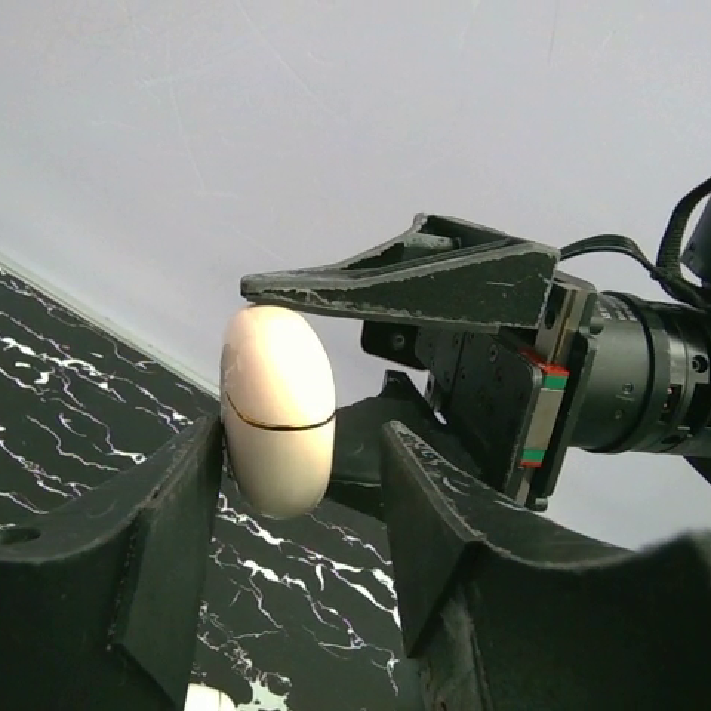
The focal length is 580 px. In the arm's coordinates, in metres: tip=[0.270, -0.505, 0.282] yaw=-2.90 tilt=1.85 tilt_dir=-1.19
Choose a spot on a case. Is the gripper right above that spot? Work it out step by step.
Case: pixel (276, 393)
Going straight down, the gripper lands: below the image
Gap right in the image ≈ -0.016 m
Gap up in the image ≈ -0.018 m, after correcting for the viewing angle (in raw pixels, the point is above the landing spot)
Image right, in the arm's axes = (cos(yaw), sin(yaw)) = (cos(-2.90), sin(-2.90)) = (-0.971, -0.239)
Image up, in the arm's axes = (-sin(yaw), cos(yaw)) = (0.239, -0.971)
Move = gap right * image right + gap up * image up = -0.016 * (-0.971, -0.239) + (-0.018) * (0.239, -0.971) = (0.011, 0.021) m
Goal = tip + move = (0.270, -0.505) + (0.011, 0.021) = (0.281, -0.484) m
Length of the move = sqrt(0.011^2 + 0.021^2) = 0.024 m
Lined up (within 0.02 m)? 0.024 >= 0.02, so no
